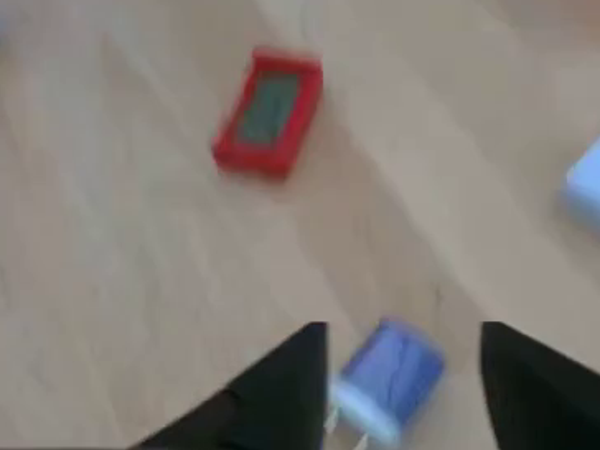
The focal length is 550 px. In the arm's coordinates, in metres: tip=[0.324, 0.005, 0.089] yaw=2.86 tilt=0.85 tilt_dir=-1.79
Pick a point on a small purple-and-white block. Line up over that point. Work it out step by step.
Small purple-and-white block: at (388, 375)
Where the gripper would land: (407, 418)
Error right in the image ~ -0.006 m
Error up in the image ~ 0.014 m
Image right, in the arm's axes = (cos(yaw), sin(yaw)) = (cos(2.86), sin(2.86)) = (-0.961, 0.278)
Image up, in the arm's axes = (-sin(yaw), cos(yaw)) = (-0.278, -0.961)
Move = error right * image right + error up * image up = -0.006 * (-0.961, 0.278) + 0.014 * (-0.278, -0.961) = (0.002, -0.015) m
Goal = tip + move = (0.324, 0.005) + (0.002, -0.015) = (0.326, -0.010) m
Length of the move = sqrt(0.002**2 + (-0.015)**2) = 0.015 m
Lined up before the move (within 0.02 m)? 0.015 < 0.02, so yes
